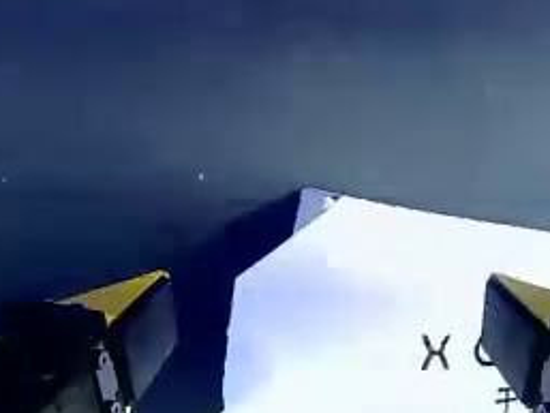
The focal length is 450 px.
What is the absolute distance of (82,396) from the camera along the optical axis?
0.073m

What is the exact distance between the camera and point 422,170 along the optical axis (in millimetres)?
233

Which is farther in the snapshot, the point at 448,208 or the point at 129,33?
the point at 448,208

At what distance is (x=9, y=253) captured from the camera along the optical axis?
199mm

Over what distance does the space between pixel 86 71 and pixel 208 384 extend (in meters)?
0.166

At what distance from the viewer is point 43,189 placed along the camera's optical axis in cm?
19.9

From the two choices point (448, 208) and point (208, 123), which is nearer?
point (208, 123)

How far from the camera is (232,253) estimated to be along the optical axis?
219mm

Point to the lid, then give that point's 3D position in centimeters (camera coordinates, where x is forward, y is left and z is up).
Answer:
[390, 356], at (19.0, -4.9, -6.8)

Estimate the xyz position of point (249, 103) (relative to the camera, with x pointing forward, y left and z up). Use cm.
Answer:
(21.2, 1.3, 4.9)

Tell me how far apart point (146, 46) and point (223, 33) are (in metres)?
0.038

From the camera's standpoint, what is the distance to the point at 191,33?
20.4cm

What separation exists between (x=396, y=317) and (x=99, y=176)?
149mm

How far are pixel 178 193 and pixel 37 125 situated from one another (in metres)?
0.077

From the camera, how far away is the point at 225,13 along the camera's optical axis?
20.5 centimetres

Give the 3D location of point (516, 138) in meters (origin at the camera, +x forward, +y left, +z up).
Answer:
(0.243, -0.145, 0.037)

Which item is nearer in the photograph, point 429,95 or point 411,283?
point 411,283

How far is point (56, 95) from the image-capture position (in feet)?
0.640
